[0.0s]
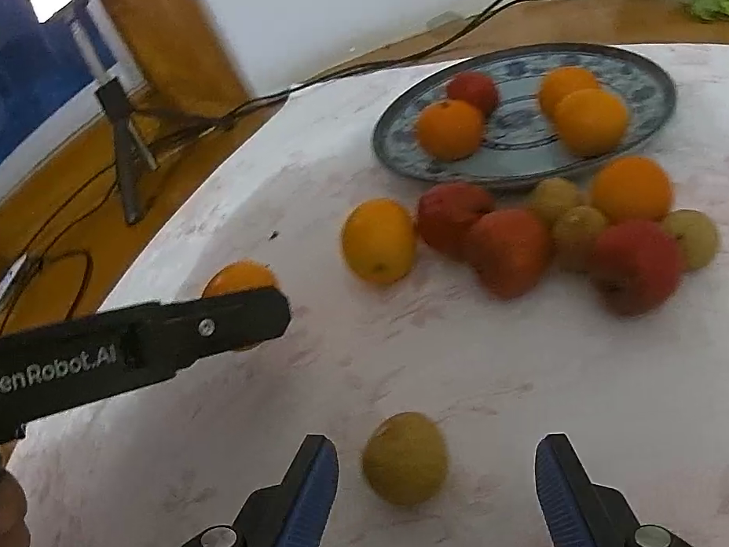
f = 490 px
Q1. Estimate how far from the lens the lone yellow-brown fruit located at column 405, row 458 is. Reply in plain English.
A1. Estimated at 13.0 cm.

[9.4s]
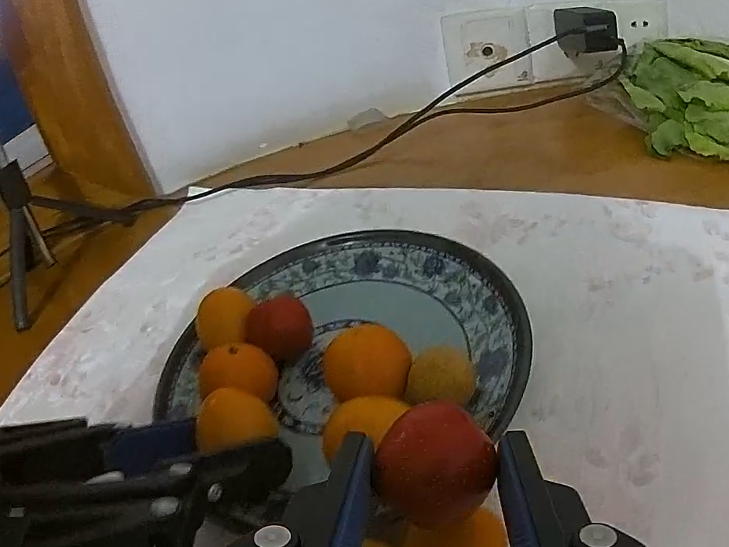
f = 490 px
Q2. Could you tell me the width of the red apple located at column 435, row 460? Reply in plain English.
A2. 3.0 cm wide.

